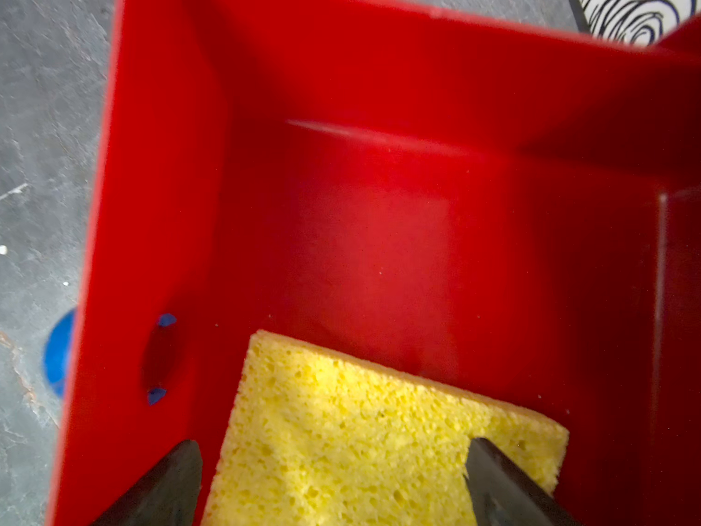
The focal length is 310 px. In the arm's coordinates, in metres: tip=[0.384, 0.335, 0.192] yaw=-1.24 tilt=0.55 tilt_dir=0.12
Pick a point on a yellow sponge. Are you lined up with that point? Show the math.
Yellow sponge: pixel (366, 417)
Spot straight below the gripper: (327, 417)
Gap right in the image ≈ 0.015 m
Gap up in the image ≈ 0.000 m
Image right, in the arm's axes = (cos(yaw), sin(yaw)) = (cos(-1.24), sin(-1.24)) = (0.325, -0.946)
Image up, in the arm's axes = (-sin(yaw), cos(yaw)) = (0.946, 0.325)
Move = gap right · image right + gap up · image up = 0.015 · (0.325, -0.946) + 0.000 · (0.946, 0.325) = (0.005, -0.014) m
Goal = tip + move = (0.384, 0.335) + (0.005, -0.014) = (0.389, 0.321) m
Distance to move = √(0.005² + (-0.014)²) = 0.015 m
Lined up (within 0.02 m)? 0.015 < 0.02, so yes
